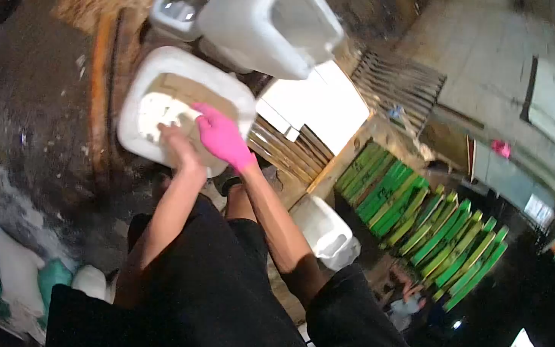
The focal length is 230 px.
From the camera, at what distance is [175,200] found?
0.343 meters

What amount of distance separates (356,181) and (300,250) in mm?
1366

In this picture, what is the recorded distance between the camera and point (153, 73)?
0.339 meters

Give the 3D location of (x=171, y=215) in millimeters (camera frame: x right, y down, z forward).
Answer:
(-169, 67, 341)

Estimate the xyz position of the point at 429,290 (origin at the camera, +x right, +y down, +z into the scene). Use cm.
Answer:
(218.8, 159.8, 247.1)

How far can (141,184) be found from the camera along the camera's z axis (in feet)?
3.778

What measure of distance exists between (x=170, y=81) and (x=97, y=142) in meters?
0.285

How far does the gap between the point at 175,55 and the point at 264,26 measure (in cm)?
18.7

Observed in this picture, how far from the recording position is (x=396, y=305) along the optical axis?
3290 mm

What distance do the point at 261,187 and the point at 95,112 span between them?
1.687 ft

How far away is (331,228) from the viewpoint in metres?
1.410

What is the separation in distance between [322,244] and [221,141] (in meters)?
1.191

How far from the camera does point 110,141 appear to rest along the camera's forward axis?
1.755ft

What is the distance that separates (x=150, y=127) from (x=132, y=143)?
14.3 centimetres

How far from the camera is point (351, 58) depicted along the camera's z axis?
54.64 inches

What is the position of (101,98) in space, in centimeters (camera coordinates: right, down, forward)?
(-46.4, -20.9, 47.1)

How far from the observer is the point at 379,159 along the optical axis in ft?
5.028

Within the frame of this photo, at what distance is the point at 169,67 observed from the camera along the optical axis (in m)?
0.340
